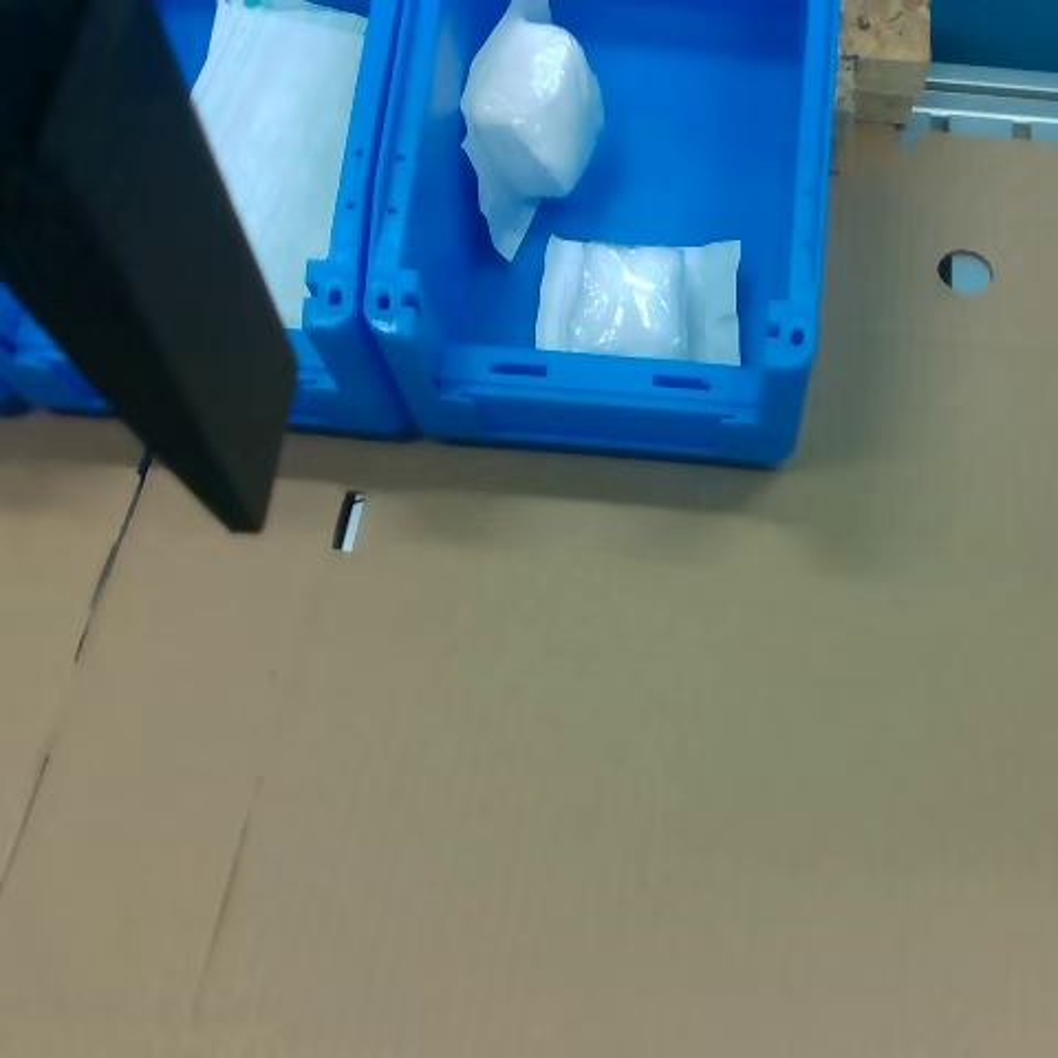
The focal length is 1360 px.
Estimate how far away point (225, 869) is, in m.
0.456
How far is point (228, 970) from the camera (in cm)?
43.9
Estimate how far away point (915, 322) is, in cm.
59.5
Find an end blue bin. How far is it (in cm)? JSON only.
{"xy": [717, 87], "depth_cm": 61.0}
